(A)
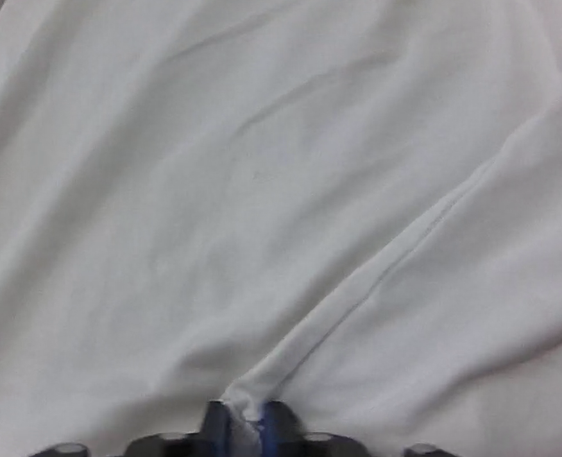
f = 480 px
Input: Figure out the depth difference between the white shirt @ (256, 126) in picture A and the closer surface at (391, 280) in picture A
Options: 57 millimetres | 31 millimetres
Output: 31 millimetres
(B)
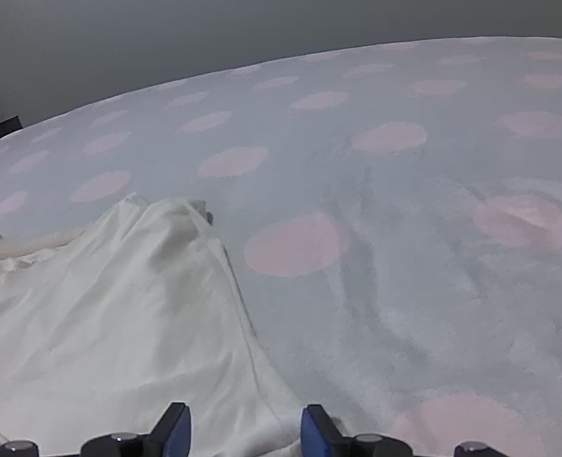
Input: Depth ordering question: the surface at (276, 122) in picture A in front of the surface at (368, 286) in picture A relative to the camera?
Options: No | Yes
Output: No
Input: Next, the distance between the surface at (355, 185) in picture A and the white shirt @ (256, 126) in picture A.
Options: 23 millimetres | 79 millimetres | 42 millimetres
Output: 42 millimetres
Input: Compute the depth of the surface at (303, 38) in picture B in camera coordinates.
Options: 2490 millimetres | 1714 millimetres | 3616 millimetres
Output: 1714 millimetres
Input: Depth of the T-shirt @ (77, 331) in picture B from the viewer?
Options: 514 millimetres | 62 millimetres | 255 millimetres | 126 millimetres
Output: 255 millimetres
